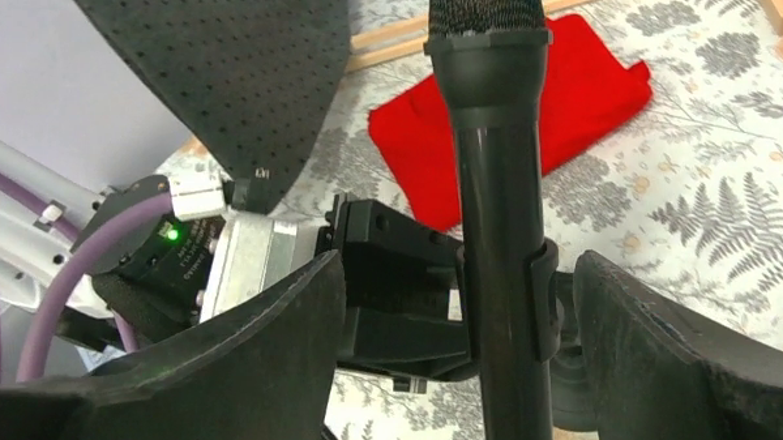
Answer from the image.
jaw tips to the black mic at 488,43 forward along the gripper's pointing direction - 8.6 centimeters
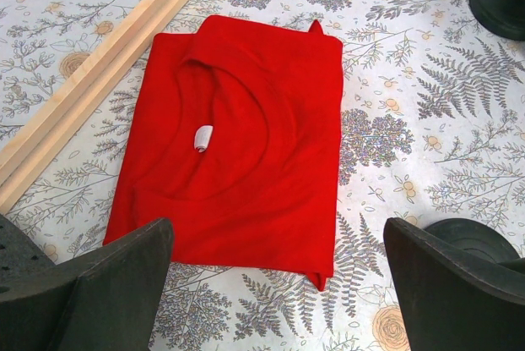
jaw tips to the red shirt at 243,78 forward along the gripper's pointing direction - 22.0 centimeters
